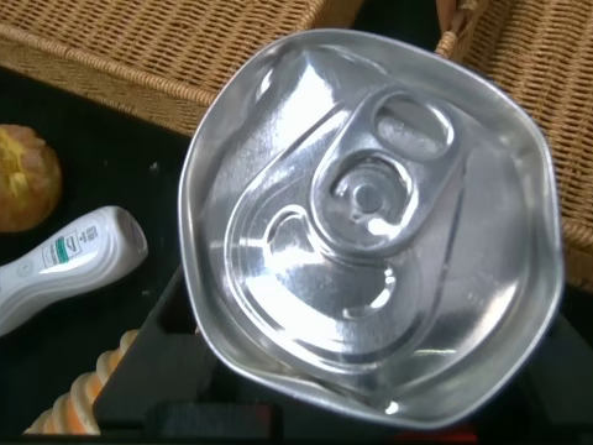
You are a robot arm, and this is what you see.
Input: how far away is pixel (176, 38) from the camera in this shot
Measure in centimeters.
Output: 31.9 centimetres
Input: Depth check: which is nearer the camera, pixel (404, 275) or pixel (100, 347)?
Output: pixel (404, 275)
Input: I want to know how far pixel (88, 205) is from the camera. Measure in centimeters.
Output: 29.9 centimetres
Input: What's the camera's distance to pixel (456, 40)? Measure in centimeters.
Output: 21.6 centimetres
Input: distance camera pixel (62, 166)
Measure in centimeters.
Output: 31.4 centimetres
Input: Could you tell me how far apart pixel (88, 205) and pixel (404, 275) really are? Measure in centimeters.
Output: 28.0 centimetres
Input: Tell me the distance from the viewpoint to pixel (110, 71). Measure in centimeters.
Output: 24.9 centimetres
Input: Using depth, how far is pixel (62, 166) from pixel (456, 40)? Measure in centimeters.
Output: 29.0 centimetres
